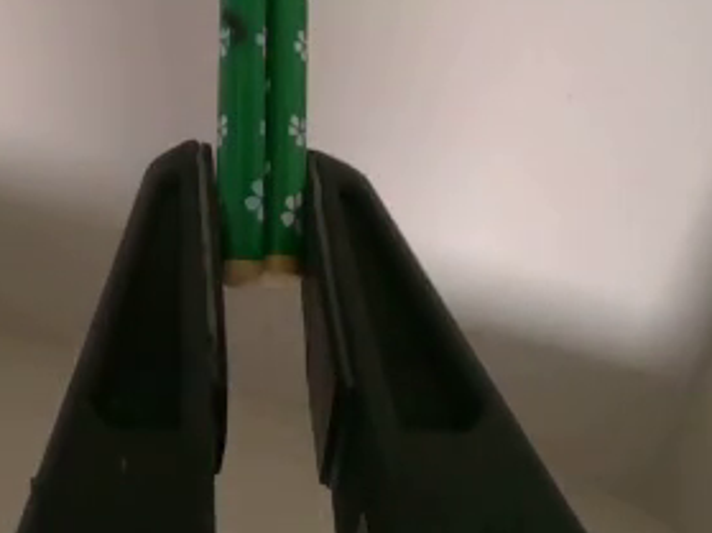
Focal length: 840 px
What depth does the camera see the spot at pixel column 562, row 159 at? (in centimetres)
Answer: 35.0 centimetres from the camera.
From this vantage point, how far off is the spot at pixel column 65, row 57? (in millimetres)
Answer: About 298 millimetres from the camera.
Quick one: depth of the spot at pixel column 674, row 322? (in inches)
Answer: 14.5 inches or so.
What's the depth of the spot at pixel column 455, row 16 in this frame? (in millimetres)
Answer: The camera is 323 millimetres from the spot at pixel column 455, row 16.
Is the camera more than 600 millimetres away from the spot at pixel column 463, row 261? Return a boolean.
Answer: False
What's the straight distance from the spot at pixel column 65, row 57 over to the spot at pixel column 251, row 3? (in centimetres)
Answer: That's roughly 17.3 centimetres.
